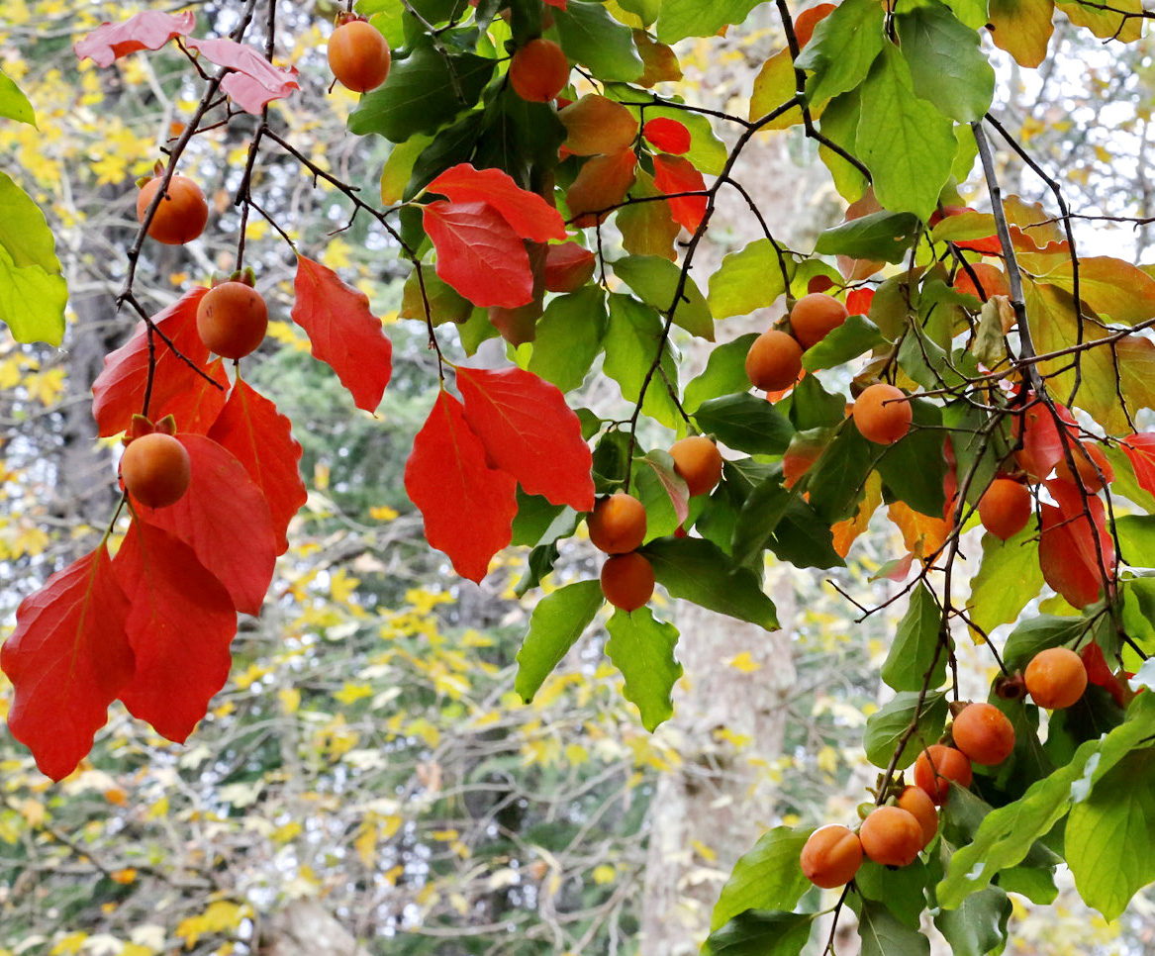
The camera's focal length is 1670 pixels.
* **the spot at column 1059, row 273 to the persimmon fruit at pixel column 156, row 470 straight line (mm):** 569
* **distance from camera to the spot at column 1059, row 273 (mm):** 1000
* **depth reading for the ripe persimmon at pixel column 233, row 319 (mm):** 765
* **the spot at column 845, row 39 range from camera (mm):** 881
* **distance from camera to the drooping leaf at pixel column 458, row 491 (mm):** 876
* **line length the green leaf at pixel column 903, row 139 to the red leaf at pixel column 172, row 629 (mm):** 451
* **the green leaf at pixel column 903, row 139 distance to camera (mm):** 879
